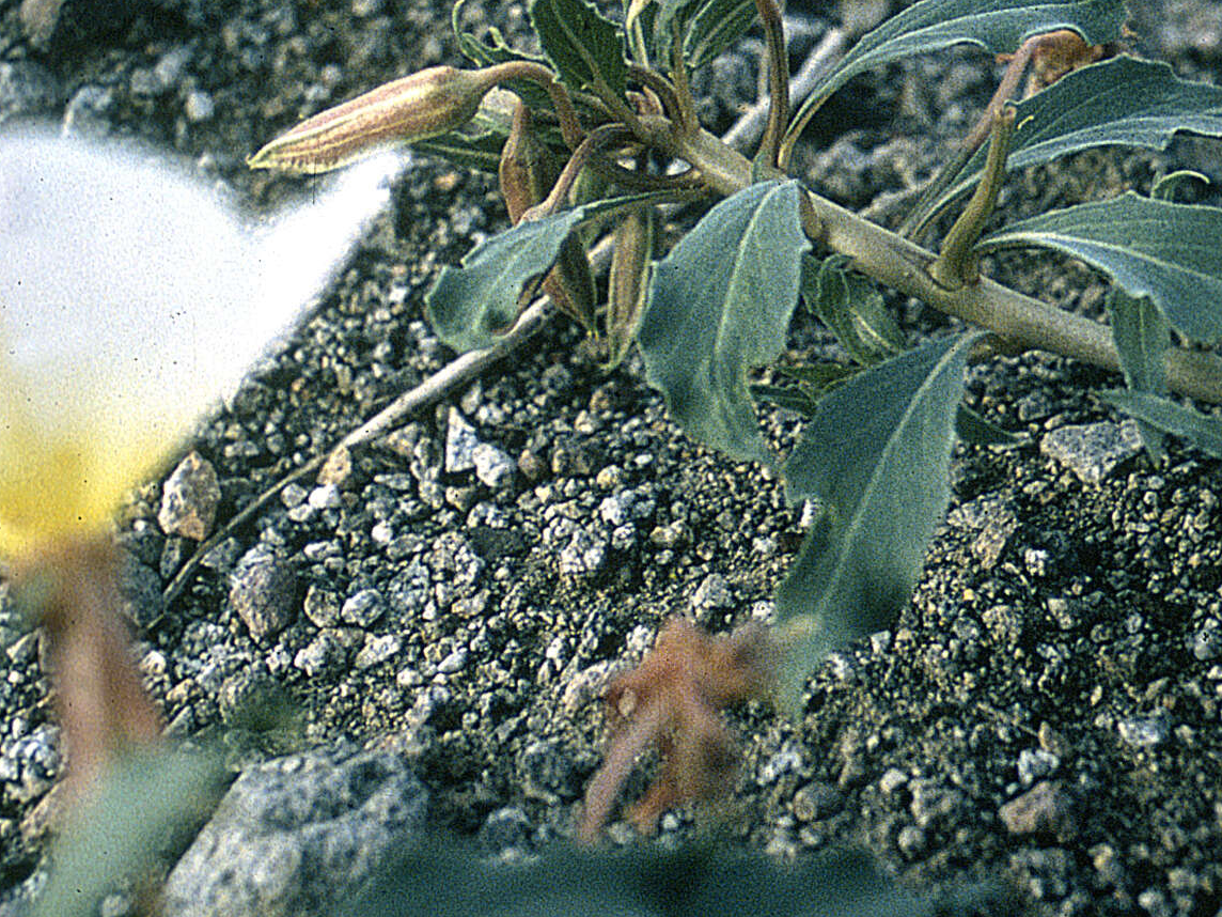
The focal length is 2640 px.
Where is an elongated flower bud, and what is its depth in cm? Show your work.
Location: (377, 122)
Opposite edges: (251, 166), (486, 83)
Size in pixels = sqrt((486 - 251)^2 + (166 - 83)^2) = 249 px
Actual size: about 2.7 cm
Distance from the camera = focal length * actual size / size in pixels = 2640 * 2.7 / 249 = 28.6 cm
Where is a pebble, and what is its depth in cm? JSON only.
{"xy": [275, 868], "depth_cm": 27.0}
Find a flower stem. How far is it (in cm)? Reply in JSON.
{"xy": [1055, 325], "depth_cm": 31.4}
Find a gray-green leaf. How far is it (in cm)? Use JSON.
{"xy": [1207, 272], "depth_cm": 28.8}
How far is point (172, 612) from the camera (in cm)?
33.0
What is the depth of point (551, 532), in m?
0.330
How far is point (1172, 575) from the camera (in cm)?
31.5
